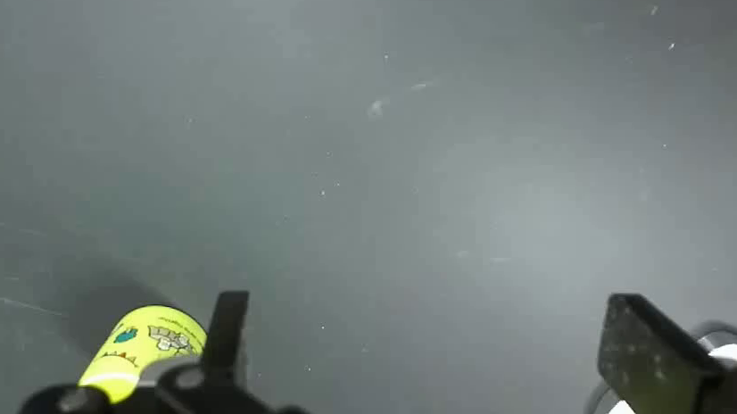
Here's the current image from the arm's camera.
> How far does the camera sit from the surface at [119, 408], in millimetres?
110
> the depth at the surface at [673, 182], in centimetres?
48.3
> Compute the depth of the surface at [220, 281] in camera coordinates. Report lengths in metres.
0.505
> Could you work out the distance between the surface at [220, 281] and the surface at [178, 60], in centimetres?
17.1
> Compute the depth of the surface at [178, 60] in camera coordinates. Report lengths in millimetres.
445
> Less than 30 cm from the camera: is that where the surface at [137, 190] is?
no
